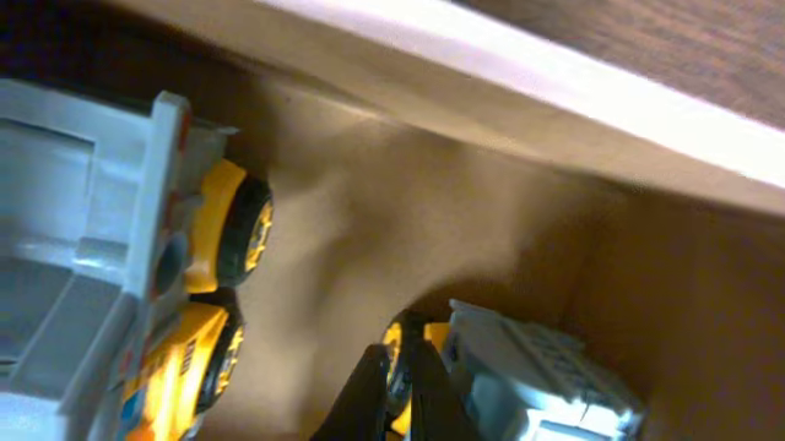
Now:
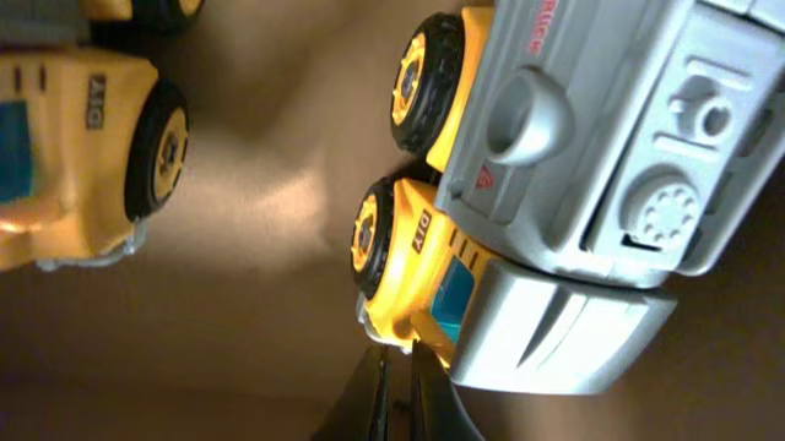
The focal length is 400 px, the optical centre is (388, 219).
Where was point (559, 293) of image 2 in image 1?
out of view
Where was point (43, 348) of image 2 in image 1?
out of view
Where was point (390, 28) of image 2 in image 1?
[397, 252]
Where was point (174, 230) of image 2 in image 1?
[223, 404]
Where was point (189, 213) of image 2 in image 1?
[235, 390]
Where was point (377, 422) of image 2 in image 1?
on the gripper
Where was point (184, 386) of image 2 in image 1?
out of view
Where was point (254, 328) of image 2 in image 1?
out of view
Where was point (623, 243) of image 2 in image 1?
out of view
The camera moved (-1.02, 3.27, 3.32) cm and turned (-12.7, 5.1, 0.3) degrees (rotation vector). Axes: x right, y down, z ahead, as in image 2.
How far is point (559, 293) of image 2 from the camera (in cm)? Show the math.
Same point in image 1: out of view, so can't triangulate
Estimated depth: about 6.8 cm
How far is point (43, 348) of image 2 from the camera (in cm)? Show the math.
Same point in image 1: out of view, so can't triangulate
Estimated depth: about 12.8 cm
